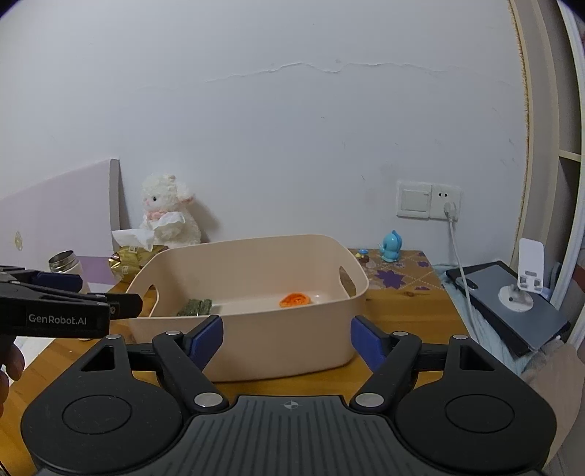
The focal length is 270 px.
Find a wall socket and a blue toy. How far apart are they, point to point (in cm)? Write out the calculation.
Wall socket: pixel (443, 194), depth ≈ 57.5 cm
Blue toy: pixel (391, 246), depth ≈ 57.2 cm
Difference in the image plane ≈ 19.6 cm
Depth difference = 57.5 - 57.2 = 0.3 cm
Total distance = √(difference in the image plane² + depth difference²) = √(19.6² + 0.3²) = 19.6 cm
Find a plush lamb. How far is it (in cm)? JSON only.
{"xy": [165, 199], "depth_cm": 57.0}
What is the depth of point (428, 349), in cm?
8.4
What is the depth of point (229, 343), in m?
0.26
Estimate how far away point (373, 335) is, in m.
0.11
